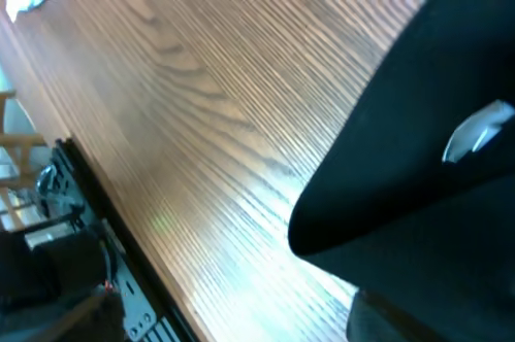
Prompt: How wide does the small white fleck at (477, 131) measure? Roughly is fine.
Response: about 15 millimeters

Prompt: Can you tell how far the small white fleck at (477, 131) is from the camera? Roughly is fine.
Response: about 164 millimeters

